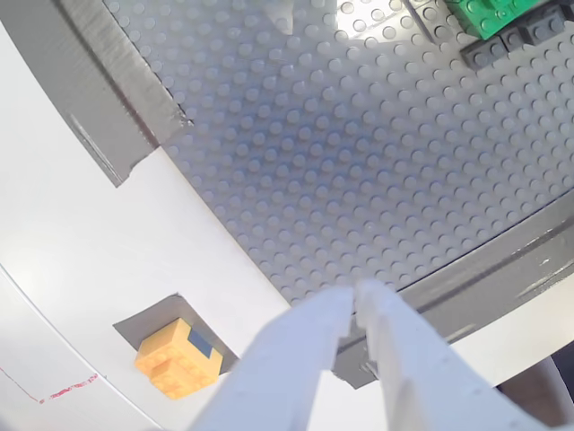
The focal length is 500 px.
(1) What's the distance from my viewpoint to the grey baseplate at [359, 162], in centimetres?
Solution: About 19.7 cm
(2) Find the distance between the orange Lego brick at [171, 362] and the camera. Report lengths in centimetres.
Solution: About 21.7 cm
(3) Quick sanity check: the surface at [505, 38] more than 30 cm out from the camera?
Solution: No
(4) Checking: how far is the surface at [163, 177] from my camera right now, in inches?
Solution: About 7.9 in
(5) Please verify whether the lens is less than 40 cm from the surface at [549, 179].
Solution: Yes
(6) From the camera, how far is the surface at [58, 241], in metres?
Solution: About 0.215 m
